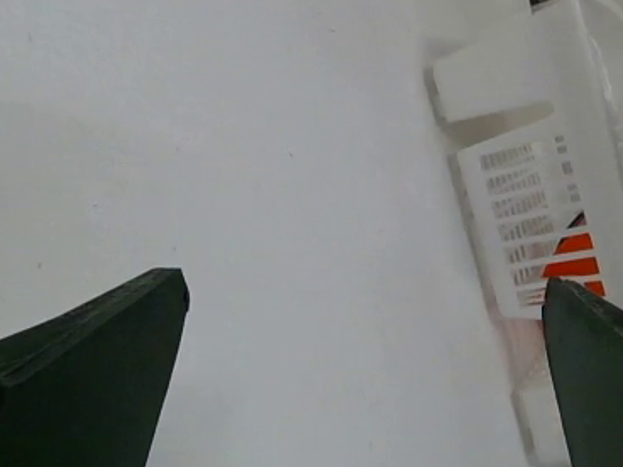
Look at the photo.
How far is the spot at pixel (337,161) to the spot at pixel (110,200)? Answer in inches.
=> 7.1in
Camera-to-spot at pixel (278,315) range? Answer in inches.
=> 13.9in
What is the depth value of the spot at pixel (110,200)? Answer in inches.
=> 11.1in
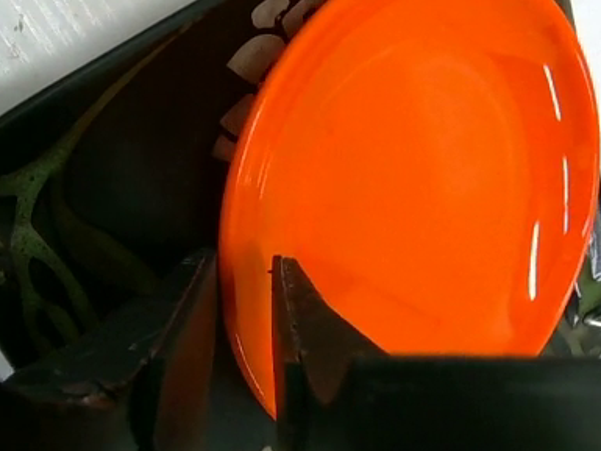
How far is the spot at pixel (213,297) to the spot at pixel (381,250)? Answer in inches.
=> 2.3in
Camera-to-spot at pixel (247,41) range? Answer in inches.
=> 5.7in
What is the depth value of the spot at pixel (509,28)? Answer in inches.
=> 7.0in
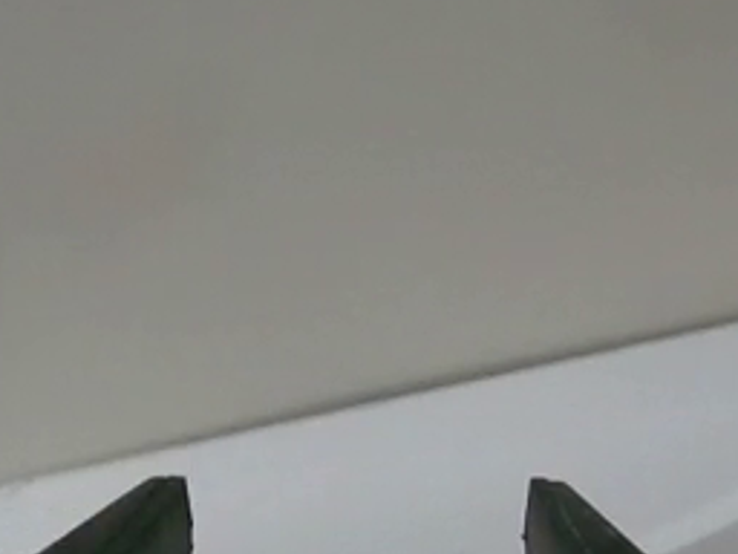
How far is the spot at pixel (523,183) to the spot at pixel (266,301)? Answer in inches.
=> 7.7in
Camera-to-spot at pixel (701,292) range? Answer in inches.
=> 27.4in
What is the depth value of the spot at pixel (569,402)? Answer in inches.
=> 28.4in
